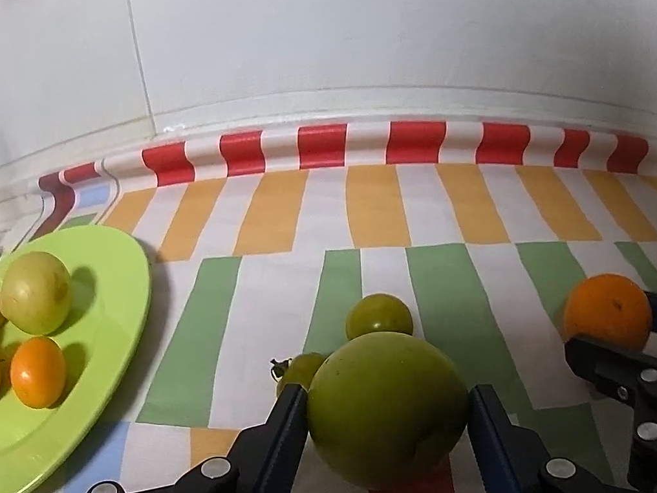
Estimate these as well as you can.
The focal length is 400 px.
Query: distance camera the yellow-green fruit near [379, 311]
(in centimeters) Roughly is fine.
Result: 17 cm.
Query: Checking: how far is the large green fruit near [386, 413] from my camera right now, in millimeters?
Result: 97 mm.
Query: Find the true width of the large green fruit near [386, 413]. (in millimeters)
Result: 45 mm.
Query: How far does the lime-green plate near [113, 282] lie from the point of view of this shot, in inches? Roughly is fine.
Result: 8 in.
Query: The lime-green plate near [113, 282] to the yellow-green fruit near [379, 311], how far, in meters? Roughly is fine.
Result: 0.16 m.
